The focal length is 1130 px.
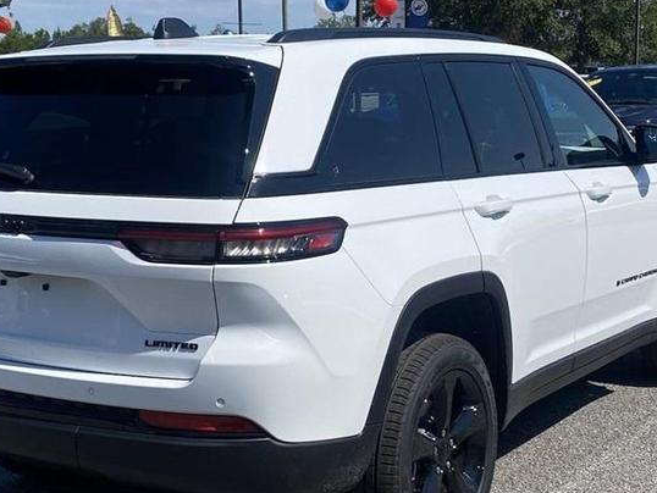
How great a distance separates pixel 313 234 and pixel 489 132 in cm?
134

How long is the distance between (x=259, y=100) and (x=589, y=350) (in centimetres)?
221

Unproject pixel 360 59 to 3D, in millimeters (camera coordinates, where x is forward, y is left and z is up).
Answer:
(3781, -108, 624)

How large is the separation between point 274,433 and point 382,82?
52.1 inches

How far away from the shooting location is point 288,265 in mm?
3188

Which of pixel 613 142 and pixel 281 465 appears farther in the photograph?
pixel 613 142

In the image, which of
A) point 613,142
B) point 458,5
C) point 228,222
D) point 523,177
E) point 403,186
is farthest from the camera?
point 458,5

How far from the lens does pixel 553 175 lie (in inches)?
183

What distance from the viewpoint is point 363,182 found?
3554mm

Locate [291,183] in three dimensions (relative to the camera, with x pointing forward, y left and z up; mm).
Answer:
(3299, 109, 183)

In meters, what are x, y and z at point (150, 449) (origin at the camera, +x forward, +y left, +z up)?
(3.24, 0.51, -0.58)

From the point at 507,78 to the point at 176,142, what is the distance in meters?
1.79

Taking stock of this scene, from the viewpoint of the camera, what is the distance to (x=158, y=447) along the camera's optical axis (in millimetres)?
3229

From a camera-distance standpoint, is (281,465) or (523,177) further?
(523,177)

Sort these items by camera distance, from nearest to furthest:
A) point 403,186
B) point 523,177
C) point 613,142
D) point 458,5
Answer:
point 403,186, point 523,177, point 613,142, point 458,5

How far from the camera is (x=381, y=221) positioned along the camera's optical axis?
11.5ft

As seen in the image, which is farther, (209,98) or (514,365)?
(514,365)

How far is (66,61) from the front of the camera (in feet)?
12.2

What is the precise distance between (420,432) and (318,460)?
0.54 m

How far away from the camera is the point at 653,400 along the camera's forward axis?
19.2 feet

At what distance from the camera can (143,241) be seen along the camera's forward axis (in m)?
3.21

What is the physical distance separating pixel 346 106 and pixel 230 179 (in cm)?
58

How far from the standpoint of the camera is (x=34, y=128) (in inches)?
145
